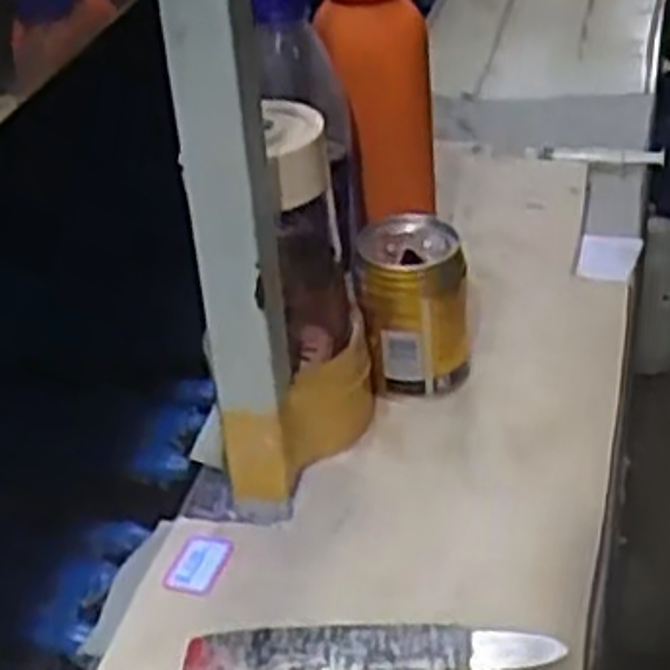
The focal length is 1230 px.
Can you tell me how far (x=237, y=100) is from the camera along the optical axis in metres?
0.505

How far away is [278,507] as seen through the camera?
64.0 cm

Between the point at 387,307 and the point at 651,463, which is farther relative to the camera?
the point at 651,463

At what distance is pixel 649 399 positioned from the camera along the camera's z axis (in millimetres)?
1784

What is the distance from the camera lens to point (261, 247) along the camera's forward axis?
0.558 meters

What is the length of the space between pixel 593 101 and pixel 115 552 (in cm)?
58.5

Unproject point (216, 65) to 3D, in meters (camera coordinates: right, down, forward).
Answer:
(-0.048, -0.110, 0.500)

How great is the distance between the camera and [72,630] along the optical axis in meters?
0.676

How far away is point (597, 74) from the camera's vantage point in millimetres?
1058

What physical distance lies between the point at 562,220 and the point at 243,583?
15.59 inches

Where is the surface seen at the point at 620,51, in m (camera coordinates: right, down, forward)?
(0.270, -0.268, 1.135)

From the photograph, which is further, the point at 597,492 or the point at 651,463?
the point at 651,463

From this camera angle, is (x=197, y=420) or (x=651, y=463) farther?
(x=651, y=463)

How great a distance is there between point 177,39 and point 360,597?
0.272 metres

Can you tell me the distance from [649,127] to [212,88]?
67.7 centimetres

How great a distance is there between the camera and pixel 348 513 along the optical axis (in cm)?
63.7

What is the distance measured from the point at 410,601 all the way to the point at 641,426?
4.050 ft

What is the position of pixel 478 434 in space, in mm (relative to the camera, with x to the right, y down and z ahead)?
(82, 56, 693)

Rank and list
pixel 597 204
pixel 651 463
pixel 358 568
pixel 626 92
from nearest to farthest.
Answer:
pixel 358 568, pixel 597 204, pixel 626 92, pixel 651 463

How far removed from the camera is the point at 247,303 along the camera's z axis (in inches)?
22.56

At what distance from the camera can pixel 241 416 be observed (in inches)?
24.44

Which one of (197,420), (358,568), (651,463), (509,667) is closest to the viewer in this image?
(509,667)

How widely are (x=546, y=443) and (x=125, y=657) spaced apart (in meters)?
0.241
